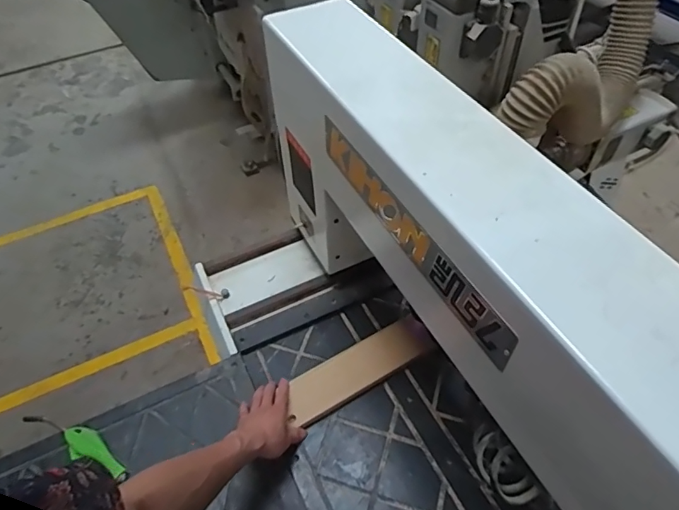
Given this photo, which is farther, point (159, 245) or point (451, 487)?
point (159, 245)

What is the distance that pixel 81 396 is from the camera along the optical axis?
175.1cm

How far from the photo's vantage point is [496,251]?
462 mm

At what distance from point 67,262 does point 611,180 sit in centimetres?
207.5

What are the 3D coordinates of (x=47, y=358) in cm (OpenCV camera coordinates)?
(-109.2, 38.8, 182.8)

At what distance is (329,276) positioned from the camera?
3.370 feet

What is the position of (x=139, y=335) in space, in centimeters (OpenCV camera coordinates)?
(-77.3, 31.1, 189.3)

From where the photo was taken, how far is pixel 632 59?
3.321 feet

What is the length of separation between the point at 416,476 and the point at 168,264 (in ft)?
5.120

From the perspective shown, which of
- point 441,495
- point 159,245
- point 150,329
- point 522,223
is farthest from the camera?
point 159,245

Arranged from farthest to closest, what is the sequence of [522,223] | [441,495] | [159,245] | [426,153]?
1. [159,245]
2. [441,495]
3. [426,153]
4. [522,223]

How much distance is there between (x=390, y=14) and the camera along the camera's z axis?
0.948 meters

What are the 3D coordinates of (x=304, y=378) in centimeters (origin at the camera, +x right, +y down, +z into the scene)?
(-6.3, 22.0, 87.4)

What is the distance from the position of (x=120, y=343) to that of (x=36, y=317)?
36.3cm

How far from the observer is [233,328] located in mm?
960

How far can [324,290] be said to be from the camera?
1.005 m

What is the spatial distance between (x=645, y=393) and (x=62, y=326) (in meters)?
2.021

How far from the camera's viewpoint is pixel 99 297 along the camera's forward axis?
1.984 metres

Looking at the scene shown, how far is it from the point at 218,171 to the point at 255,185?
23.3 centimetres

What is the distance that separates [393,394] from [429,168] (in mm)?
478

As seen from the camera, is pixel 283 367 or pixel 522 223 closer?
pixel 522 223

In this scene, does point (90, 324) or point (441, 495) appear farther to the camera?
point (90, 324)

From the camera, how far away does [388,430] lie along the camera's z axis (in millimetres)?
826
